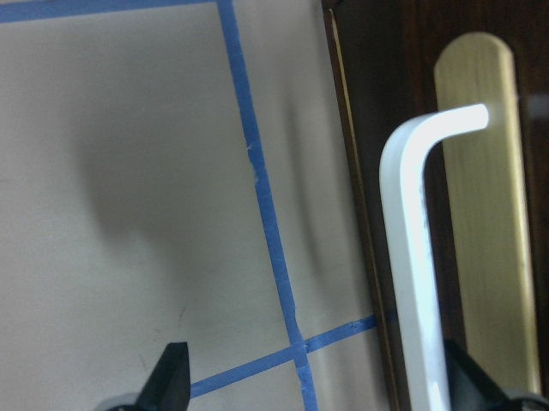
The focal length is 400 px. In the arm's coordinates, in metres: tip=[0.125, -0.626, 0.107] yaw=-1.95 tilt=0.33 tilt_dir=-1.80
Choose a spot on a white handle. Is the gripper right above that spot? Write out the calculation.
White handle: at (408, 145)
Spot straight below the gripper: (244, 283)
Error right in the image ≈ 0.027 m
Error up in the image ≈ 0.079 m
Image right, in the arm's axes = (cos(yaw), sin(yaw)) = (cos(-1.95), sin(-1.95)) = (-0.370, -0.929)
Image up, in the arm's axes = (-sin(yaw), cos(yaw)) = (0.929, -0.370)
Move = error right × image right + error up × image up = 0.027 × (-0.370, -0.929) + 0.079 × (0.929, -0.370) = (0.063, -0.054) m
Target = tip + move = (0.125, -0.626) + (0.063, -0.054) = (0.188, -0.680) m
Distance to move = √(0.063² + (-0.054)²) = 0.083 m
Lined up (within 0.02 m)? 0.083 ≥ 0.02, so no
